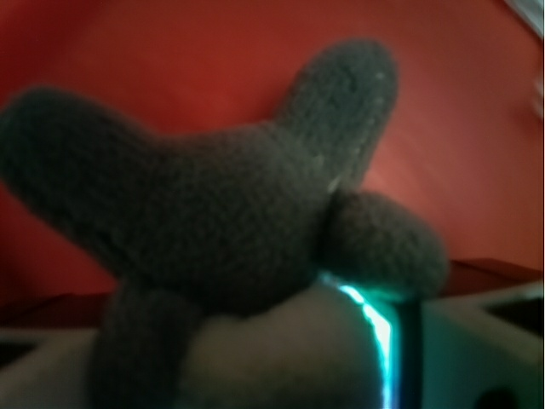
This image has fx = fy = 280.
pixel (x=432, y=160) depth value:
7.4cm
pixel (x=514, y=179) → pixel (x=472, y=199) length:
1.5cm
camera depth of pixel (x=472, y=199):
7.5cm
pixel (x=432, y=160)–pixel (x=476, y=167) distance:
1.4cm
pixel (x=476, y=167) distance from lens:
7.4cm
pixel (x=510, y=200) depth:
7.5cm
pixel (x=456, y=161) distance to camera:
7.4cm
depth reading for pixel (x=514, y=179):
7.4cm
